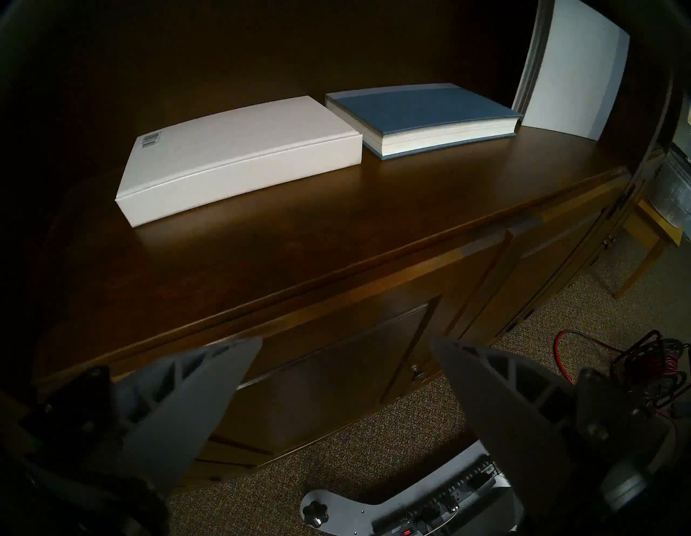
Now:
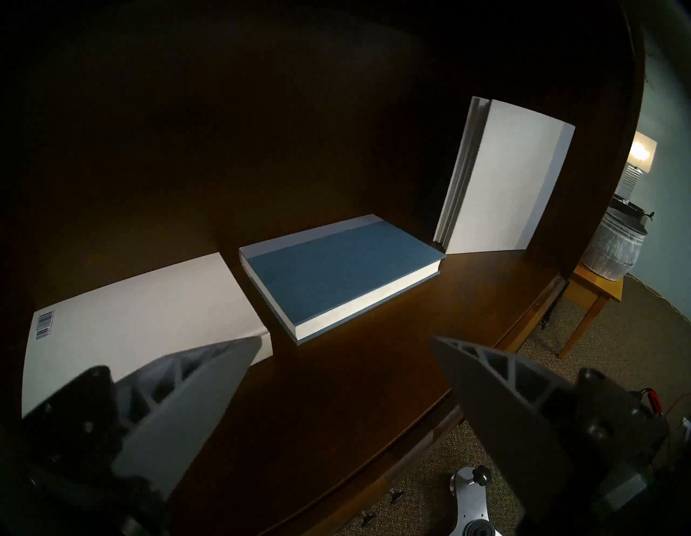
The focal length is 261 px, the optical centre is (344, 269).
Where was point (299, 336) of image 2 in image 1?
[384, 152]
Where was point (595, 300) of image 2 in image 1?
[657, 242]
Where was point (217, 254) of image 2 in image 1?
[307, 96]
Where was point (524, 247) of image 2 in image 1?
[596, 138]
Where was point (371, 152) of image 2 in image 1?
[452, 20]
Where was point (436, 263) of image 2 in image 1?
[513, 121]
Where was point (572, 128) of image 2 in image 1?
[628, 36]
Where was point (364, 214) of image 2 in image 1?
[445, 82]
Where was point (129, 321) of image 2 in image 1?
[237, 128]
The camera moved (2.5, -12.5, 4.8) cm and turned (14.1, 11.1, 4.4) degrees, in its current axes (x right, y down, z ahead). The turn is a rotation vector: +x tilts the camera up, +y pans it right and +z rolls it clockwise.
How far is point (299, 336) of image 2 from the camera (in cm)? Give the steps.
Match in image 1: (384, 152)
Lens distortion: small
Without the rotation = (384, 152) rotated by (-14.1, -11.1, -4.4) degrees = (326, 223)
Parallax in y = 223 - 336 = -113 px
Pixels from centre = 223 - 269 = -46 px
Depth = (focal length * move down - pixels from centre * move ahead) / parallax = (261 * (-12.5) - (-46) * 4.8) / (-113) = (-3262.5 - (-220.8)) / (-113) = -3041.7 / (-113) = 26.9 cm
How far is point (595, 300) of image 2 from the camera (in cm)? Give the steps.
Match in image 1: (657, 242)
Lens distortion: too large to triangulate
Depth by eye ~ 101.4 cm
